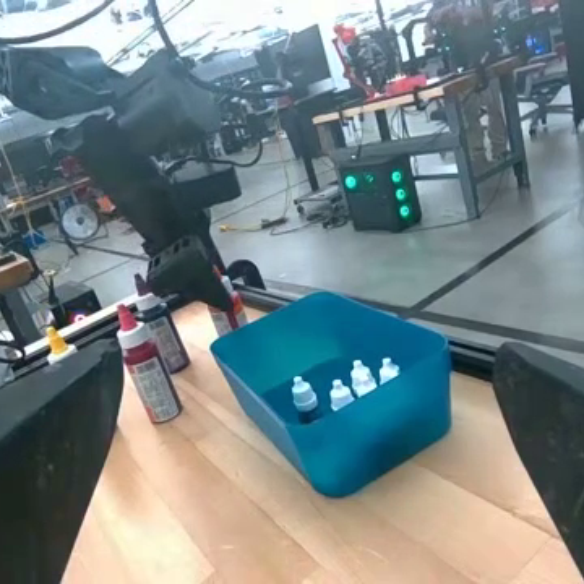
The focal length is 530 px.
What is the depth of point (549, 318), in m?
1.879
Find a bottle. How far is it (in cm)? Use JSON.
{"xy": [153, 382], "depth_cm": 48.9}
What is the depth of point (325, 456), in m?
0.330
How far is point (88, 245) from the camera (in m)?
4.165
